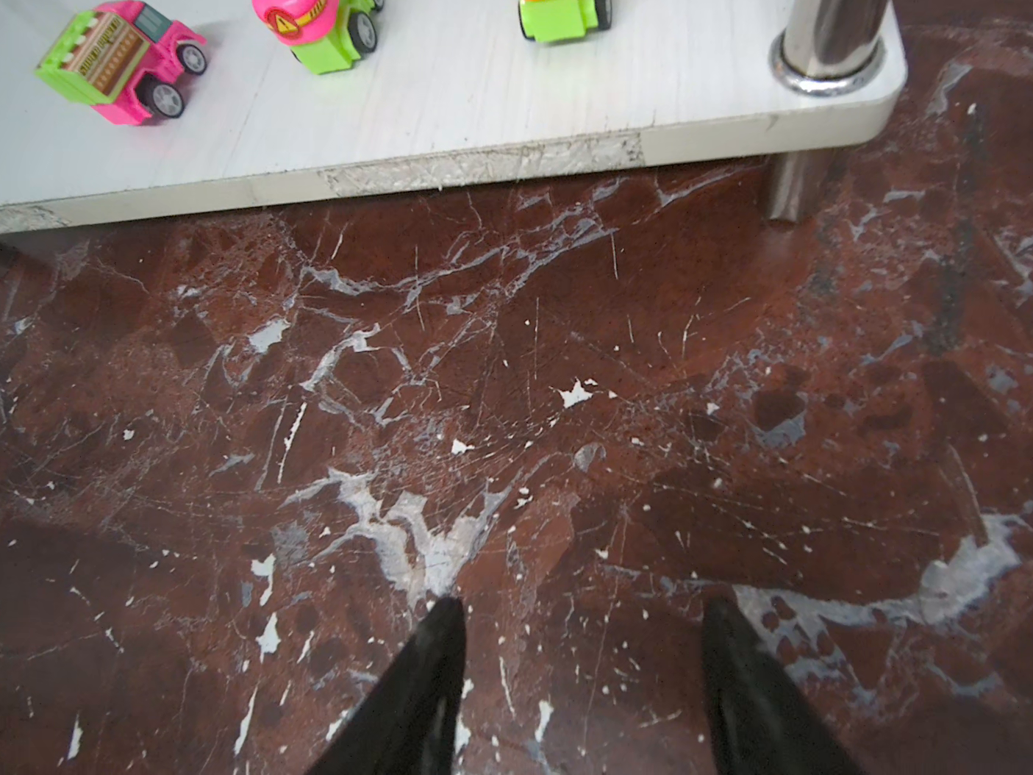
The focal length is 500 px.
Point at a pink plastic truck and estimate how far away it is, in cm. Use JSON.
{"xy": [121, 53], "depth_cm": 19.2}
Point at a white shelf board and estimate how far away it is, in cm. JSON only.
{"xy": [470, 105], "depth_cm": 17.4}
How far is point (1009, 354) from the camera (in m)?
0.167
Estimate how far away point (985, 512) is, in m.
0.152
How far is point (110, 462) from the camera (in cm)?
23.4
